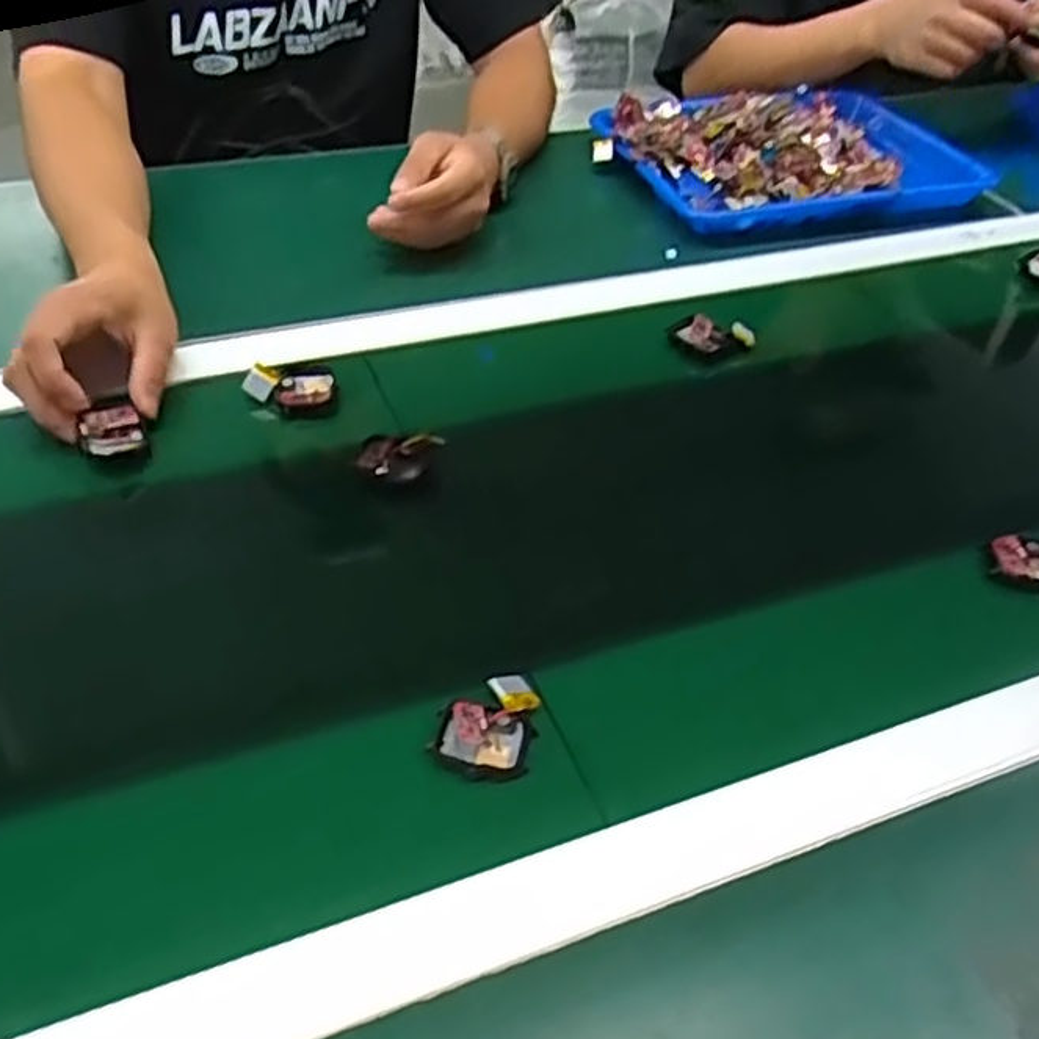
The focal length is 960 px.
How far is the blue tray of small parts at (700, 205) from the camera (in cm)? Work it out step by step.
Opposite edges: (590, 118), (995, 183)
True span ≈ 39.4 cm
Apparent span = √((995 - 590)² + (183 - 118)²) = 410 px
Distance = focal length × true span / apparent span = 960 × 39.4 / 410 = 92.3 cm
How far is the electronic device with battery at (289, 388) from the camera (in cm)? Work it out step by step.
Opposite edges: (242, 387), (336, 390)
True span ≈ 6.2 cm
Apparent span = √((336 - 242)² + (390 - 387)²) = 94 px
Distance = focal length × true span / apparent span = 960 × 6.2 / 94 = 63.3 cm
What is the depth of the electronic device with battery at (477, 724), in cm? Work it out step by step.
Opposite edges: (436, 733), (533, 733)
True span ≈ 4.7 cm
Apparent span = 533 - 436 = 97 px
Distance = focal length × true span / apparent span = 960 × 4.7 / 97 = 46.5 cm
